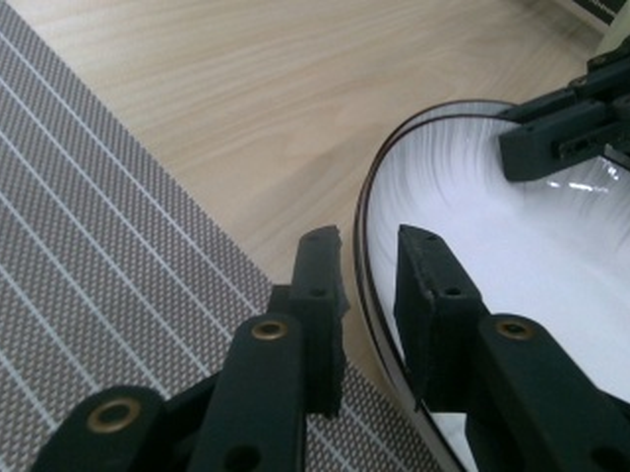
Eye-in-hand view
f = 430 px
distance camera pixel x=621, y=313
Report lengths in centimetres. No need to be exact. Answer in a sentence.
The range from the camera to pixel x=621, y=313 is 19 cm.
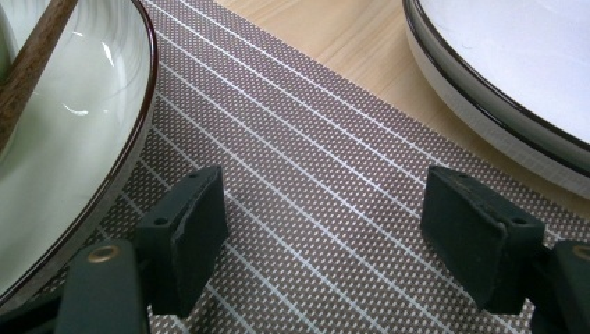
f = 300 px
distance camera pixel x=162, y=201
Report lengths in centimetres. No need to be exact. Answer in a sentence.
The range from the camera to pixel x=162, y=201 is 7 cm.
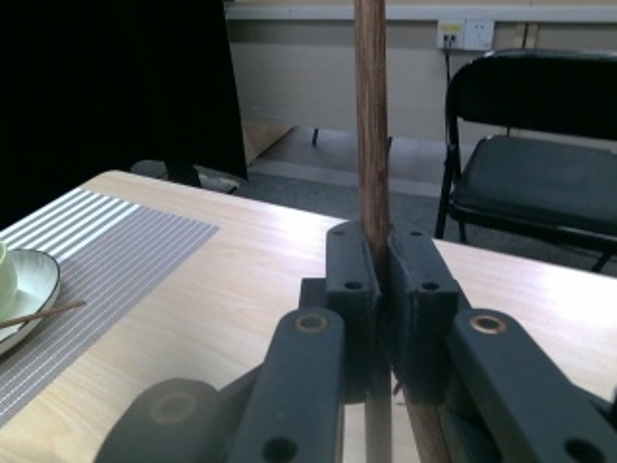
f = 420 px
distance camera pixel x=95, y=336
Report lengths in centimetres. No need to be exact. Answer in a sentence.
The range from the camera to pixel x=95, y=336 is 43 cm.
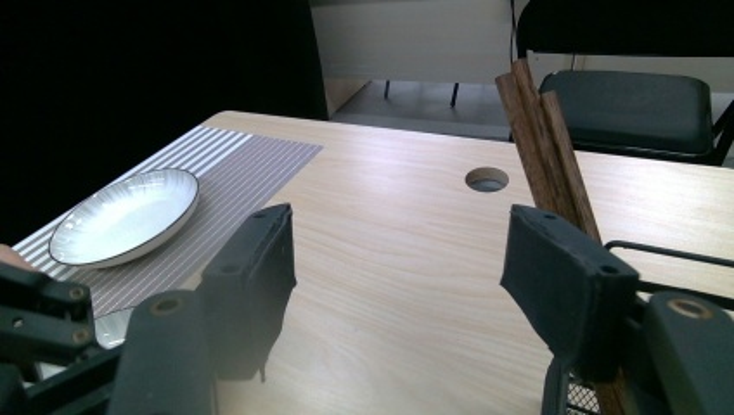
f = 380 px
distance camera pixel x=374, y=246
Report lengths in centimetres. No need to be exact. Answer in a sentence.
The range from the camera to pixel x=374, y=246 is 39 cm.
